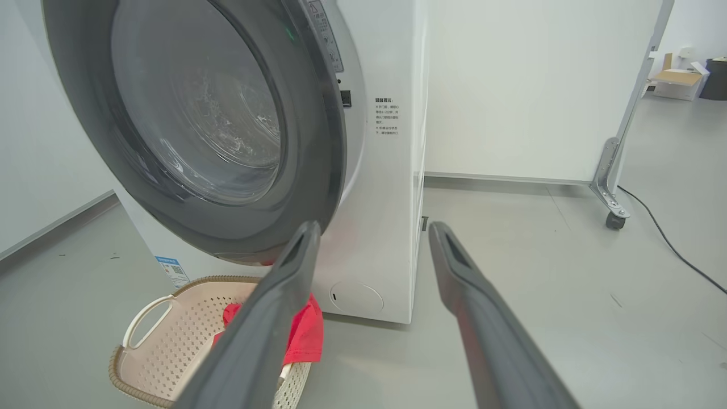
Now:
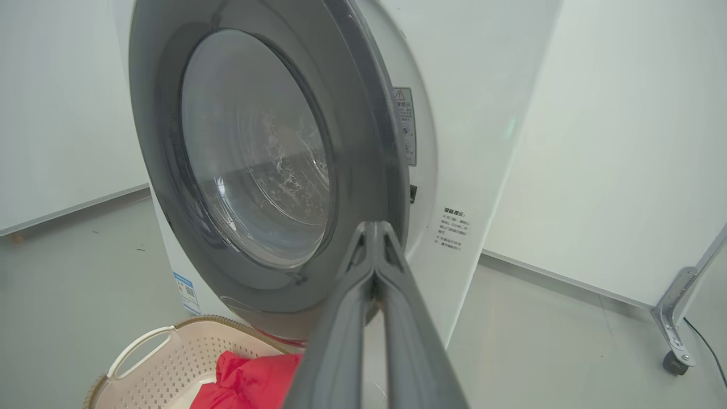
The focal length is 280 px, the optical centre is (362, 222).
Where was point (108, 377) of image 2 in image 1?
[124, 347]
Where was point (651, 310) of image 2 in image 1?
[589, 185]
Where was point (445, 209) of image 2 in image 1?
[376, 99]
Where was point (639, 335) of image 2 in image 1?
[584, 209]
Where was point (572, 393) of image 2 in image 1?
[535, 264]
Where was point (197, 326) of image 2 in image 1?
[194, 290]
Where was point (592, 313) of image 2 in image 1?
[542, 202]
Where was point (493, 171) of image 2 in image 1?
[403, 52]
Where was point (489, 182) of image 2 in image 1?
[403, 63]
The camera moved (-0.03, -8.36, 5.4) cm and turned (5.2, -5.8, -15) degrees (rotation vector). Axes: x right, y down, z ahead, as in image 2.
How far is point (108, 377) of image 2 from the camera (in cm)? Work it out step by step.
Same point in image 1: (124, 347)
Lens distortion: too large to triangulate
Depth ≈ 36.1 cm
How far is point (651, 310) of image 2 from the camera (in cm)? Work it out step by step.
Same point in image 1: (589, 185)
Lens distortion: too large to triangulate
Depth ≈ 72.5 cm
